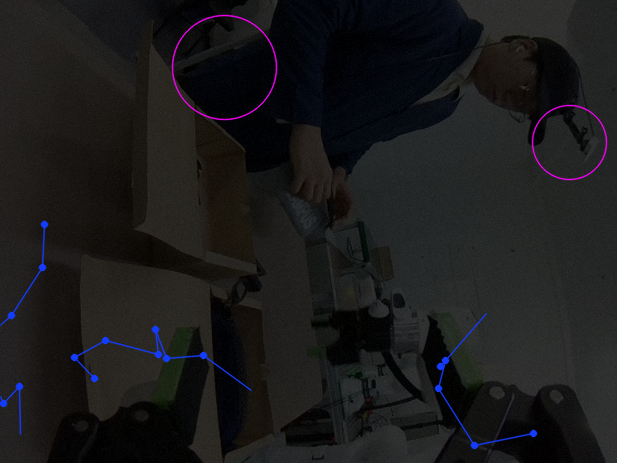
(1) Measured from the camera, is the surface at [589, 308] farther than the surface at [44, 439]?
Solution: Yes
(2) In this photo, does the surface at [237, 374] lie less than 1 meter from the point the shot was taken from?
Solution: Yes
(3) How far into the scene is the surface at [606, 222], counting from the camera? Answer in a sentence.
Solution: The range from the camera to the surface at [606, 222] is 2.5 meters.
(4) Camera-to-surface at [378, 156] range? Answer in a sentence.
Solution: Looking through the camera, the surface at [378, 156] is about 3.6 meters away.
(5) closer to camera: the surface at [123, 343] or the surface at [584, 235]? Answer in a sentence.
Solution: Looking at the surface at [123, 343] and the surface at [584, 235], what sits nearer the lens is the surface at [123, 343].
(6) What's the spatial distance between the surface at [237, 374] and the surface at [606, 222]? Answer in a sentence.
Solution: Between the surface at [237, 374] and the surface at [606, 222], the distance is 3.2 meters.
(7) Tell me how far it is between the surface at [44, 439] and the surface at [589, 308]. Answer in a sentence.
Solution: The straight-line distance between the surface at [44, 439] and the surface at [589, 308] is 3.7 meters.
